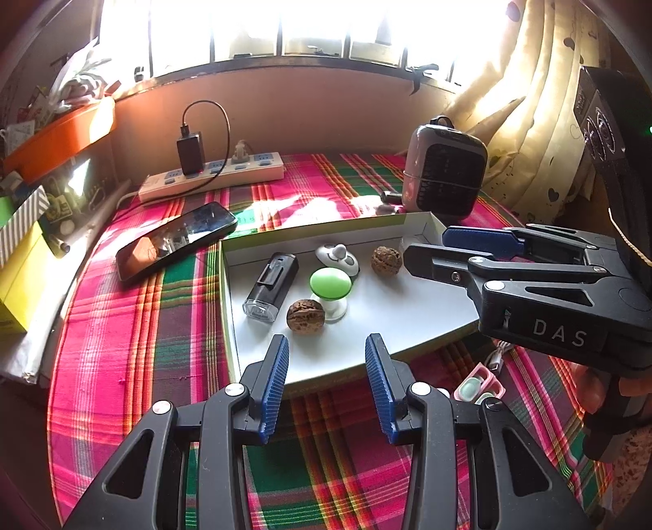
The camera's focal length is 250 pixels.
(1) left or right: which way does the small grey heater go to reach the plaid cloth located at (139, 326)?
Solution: Left.
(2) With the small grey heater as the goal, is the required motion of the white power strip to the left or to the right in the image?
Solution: Right.
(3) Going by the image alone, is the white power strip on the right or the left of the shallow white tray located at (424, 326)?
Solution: Left.
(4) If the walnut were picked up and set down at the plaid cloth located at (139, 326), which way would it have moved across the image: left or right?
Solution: Left.
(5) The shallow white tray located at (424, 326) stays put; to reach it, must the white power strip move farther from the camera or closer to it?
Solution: Closer.
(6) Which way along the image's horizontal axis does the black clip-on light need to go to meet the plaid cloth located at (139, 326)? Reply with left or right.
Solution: Left.
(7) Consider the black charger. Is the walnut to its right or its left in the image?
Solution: Right.
